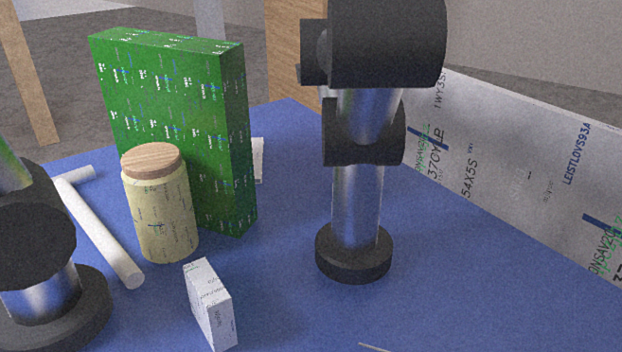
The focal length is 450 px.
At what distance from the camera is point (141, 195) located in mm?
542

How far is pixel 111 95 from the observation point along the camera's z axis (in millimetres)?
609

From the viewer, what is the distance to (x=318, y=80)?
20.90 inches

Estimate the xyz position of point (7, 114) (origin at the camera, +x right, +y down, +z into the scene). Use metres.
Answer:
(-1.662, -0.334, 2.451)

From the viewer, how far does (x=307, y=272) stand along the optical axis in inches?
23.40

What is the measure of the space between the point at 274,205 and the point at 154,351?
0.952ft

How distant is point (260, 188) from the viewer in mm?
761

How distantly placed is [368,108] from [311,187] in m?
0.366

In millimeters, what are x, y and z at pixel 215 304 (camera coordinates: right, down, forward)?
(-96, 129, 454)

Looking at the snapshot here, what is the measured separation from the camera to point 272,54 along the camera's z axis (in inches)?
80.90

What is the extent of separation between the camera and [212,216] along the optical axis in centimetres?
64.9

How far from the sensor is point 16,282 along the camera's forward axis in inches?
16.81

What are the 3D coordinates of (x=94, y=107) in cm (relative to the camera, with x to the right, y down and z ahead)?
(-122.5, -38.8, 253.3)

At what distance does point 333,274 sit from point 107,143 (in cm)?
191.5

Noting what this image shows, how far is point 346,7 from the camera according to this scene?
334mm
